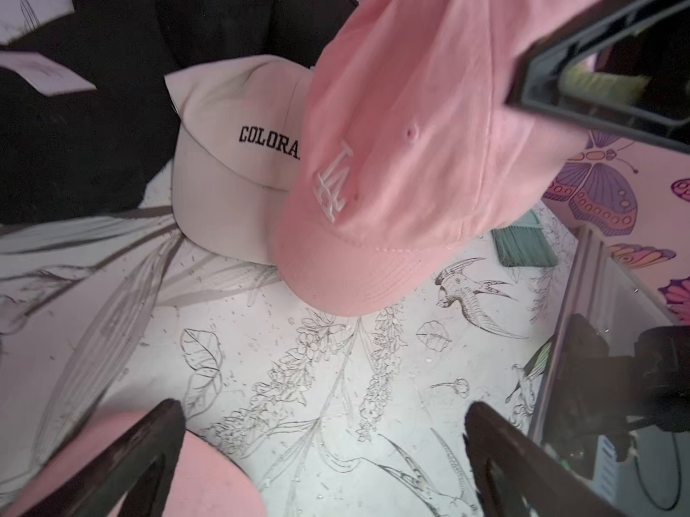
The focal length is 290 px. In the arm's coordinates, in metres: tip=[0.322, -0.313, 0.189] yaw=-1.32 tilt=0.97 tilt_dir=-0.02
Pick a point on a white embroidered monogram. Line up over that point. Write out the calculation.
White embroidered monogram: pixel (332, 180)
Where the gripper would land: (249, 408)
Error right in the image ≈ 0.005 m
Error up in the image ≈ 0.096 m
Image right, in the arm's axes = (cos(yaw), sin(yaw)) = (cos(-1.32), sin(-1.32)) = (0.248, -0.969)
Image up, in the arm's axes = (-sin(yaw), cos(yaw)) = (0.969, 0.248)
Move = error right × image right + error up × image up = 0.005 × (0.248, -0.969) + 0.096 × (0.969, 0.248) = (0.094, 0.019) m
Goal = tip + move = (0.322, -0.313) + (0.094, 0.019) = (0.416, -0.294) m
Distance to move = √(0.094² + 0.019²) = 0.096 m
Already lined up (within 0.02 m)? 0.096 ≥ 0.02, so no
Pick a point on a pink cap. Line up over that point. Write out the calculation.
Pink cap: pixel (427, 164)
Where the gripper would land: (249, 408)
Error right in the image ≈ 0.033 m
Error up in the image ≈ 0.086 m
Image right, in the arm's axes = (cos(yaw), sin(yaw)) = (cos(-1.32), sin(-1.32)) = (0.248, -0.969)
Image up, in the arm's axes = (-sin(yaw), cos(yaw)) = (0.969, 0.248)
Move = error right × image right + error up × image up = 0.033 × (0.248, -0.969) + 0.086 × (0.969, 0.248) = (0.092, -0.011) m
Goal = tip + move = (0.322, -0.313) + (0.092, -0.011) = (0.414, -0.324) m
Distance to move = √(0.092² + (-0.011)²) = 0.093 m
Already lined up (within 0.02 m)? 0.093 ≥ 0.02, so no
